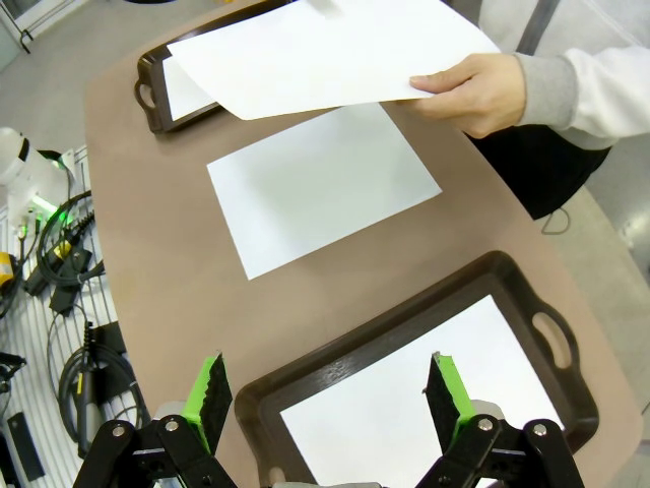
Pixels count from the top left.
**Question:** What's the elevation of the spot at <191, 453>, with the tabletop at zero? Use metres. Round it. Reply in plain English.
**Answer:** It's 0.35 metres up.

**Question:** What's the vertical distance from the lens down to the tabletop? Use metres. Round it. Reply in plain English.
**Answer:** The camera is at 0.45 metres.

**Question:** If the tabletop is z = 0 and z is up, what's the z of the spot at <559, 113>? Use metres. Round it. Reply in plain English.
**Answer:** It's 0.19 metres up.

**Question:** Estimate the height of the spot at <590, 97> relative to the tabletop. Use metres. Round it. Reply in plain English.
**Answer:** It's 0.21 metres up.

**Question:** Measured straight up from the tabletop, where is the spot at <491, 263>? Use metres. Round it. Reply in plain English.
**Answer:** Its height is 0.02 metres.

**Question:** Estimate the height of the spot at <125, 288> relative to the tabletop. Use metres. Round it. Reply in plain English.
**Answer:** Its height is 0.00 metres.

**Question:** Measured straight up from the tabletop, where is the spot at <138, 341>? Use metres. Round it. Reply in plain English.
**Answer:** It's 0.00 metres up.

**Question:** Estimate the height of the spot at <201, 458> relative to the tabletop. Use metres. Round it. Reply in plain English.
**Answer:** It's 0.35 metres up.

